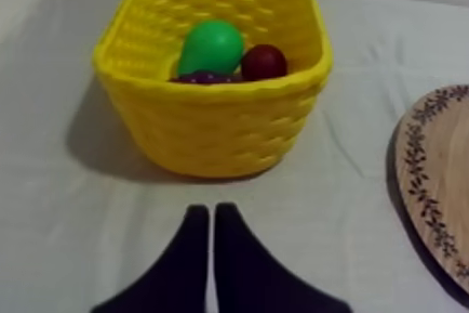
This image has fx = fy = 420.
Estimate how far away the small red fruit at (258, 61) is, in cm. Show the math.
Real span ≈ 4.3 cm
Edges: (242, 64), (285, 58)
Apparent span = √((285 - 242)² + (64 - 58)²) = 43 px
Depth = focal length × real span / apparent span = 420 × 4.3 / 43 = 42.0 cm
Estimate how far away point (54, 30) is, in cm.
56.9
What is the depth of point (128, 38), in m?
0.388
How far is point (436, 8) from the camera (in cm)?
58.9
